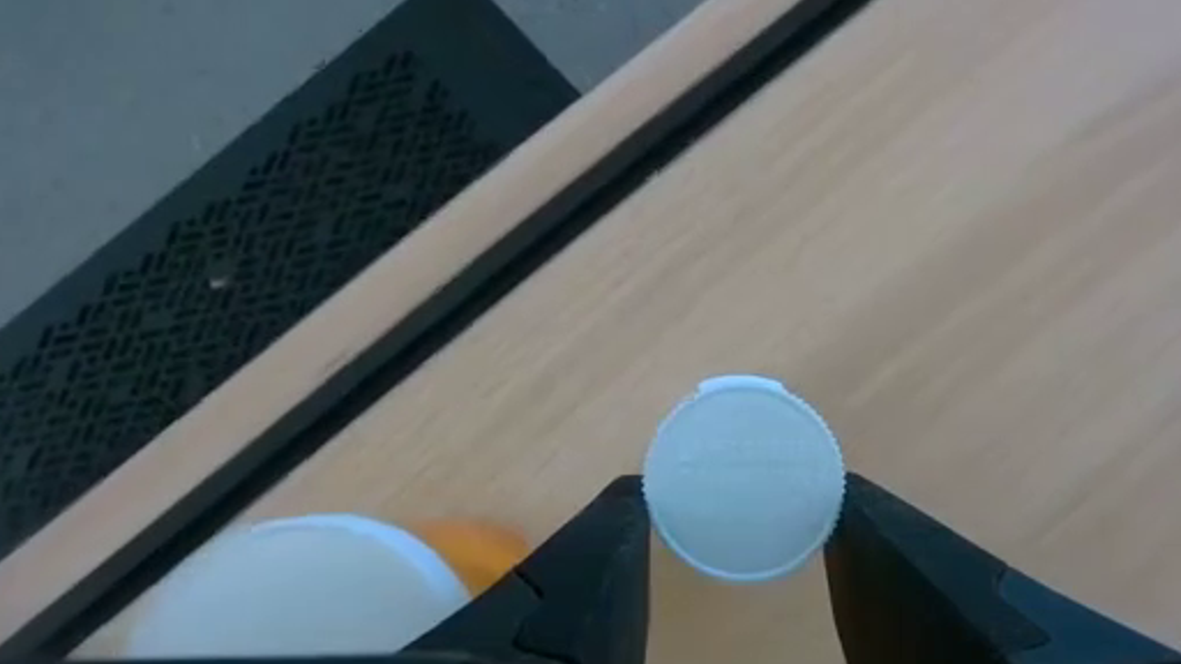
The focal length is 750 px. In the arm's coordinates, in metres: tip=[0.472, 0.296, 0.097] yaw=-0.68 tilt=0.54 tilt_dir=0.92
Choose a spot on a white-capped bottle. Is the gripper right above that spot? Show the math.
White-capped bottle: at (743, 478)
Going straight down, the gripper lands at: (734, 510)
Error right in the image ≈ 0.000 m
Error up in the image ≈ 0.004 m
Image right, in the arm's axes = (cos(yaw), sin(yaw)) = (cos(-0.68), sin(-0.68)) = (0.778, -0.629)
Image up, in the arm's axes = (-sin(yaw), cos(yaw)) = (0.629, 0.778)
Move = error right * image right + error up * image up = 0.000 * (0.778, -0.629) + 0.004 * (0.629, 0.778) = (0.003, 0.003) m
New position = tip + move = (0.472, 0.296) + (0.003, 0.003) = (0.475, 0.299) m
Length of the move = sqrt(0.003^2 + 0.003^2) = 0.004 m
Lined up (within 0.02 m)? 0.004 < 0.02, so yes
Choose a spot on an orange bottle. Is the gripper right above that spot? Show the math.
Orange bottle: at (476, 556)
Going straight down, the gripper lands at: (734, 510)
Error right in the image ≈ -0.044 m
Error up in the image ≈ -0.007 m
Image right, in the arm's axes = (cos(yaw), sin(yaw)) = (cos(-0.68), sin(-0.68)) = (0.778, -0.629)
Image up, in the arm's axes = (-sin(yaw), cos(yaw)) = (0.629, 0.778)
Move = error right * image right + error up * image up = -0.044 * (0.778, -0.629) + (-0.007) * (0.629, 0.778) = (-0.039, 0.022) m
New position = tip + move = (0.472, 0.296) + (-0.039, 0.022) = (0.433, 0.318) m
Length of the move = sqrt((-0.039)^2 + 0.022^2) = 0.045 m
Lined up (within 0.02 m)? 0.045 >= 0.02, so no
